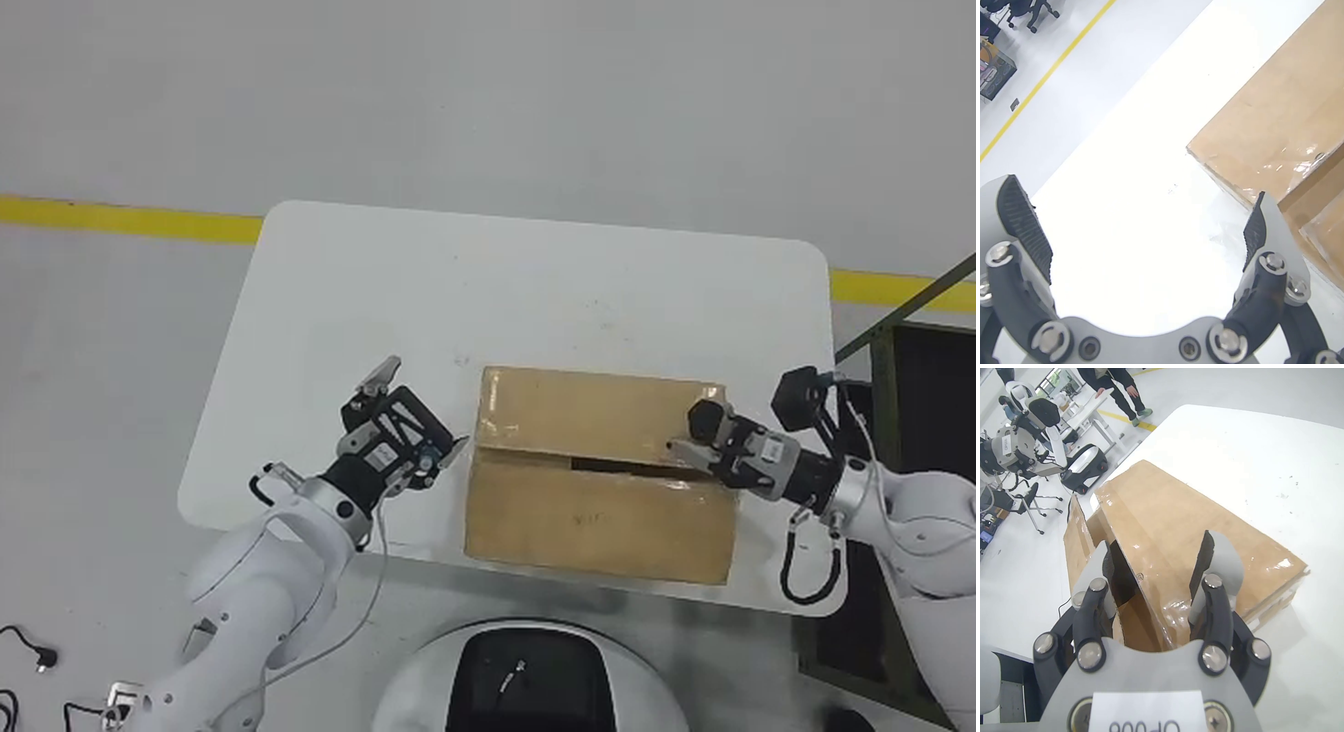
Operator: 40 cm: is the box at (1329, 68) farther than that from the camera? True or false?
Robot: false
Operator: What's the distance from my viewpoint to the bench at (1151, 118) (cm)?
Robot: I'd estimate 50.7 cm.
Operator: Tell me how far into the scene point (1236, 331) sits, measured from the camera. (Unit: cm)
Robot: The camera is 6.2 cm from point (1236, 331).
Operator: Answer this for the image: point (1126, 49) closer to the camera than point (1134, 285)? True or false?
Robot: false
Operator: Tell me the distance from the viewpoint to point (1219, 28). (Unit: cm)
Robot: Around 50.1 cm.
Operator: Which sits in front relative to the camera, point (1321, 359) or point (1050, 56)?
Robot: Point (1321, 359).
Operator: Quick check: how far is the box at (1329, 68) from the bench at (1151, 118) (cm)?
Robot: Around 34.1 cm, point to point.
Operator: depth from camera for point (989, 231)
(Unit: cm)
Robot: It's 7.6 cm away.
